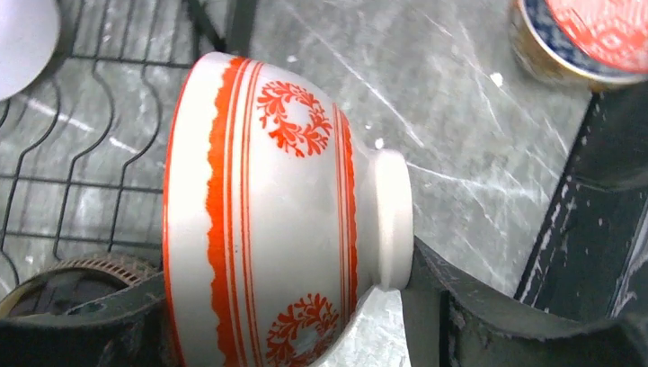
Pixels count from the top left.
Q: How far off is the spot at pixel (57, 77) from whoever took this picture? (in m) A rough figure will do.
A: 0.30 meters
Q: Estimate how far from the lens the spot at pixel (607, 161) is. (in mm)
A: 91 millimeters
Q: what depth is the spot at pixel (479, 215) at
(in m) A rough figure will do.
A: 0.28 meters
